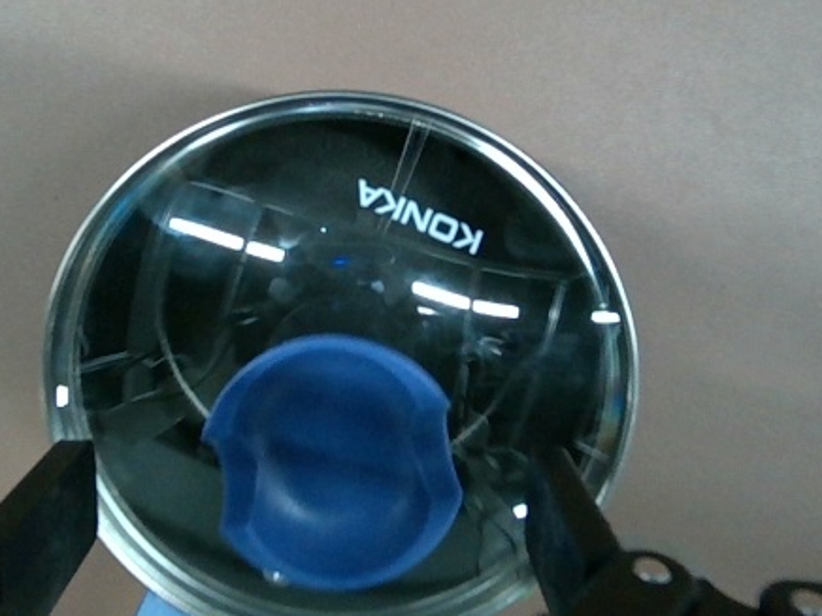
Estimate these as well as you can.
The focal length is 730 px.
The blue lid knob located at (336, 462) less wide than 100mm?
yes
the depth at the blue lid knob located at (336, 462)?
165mm
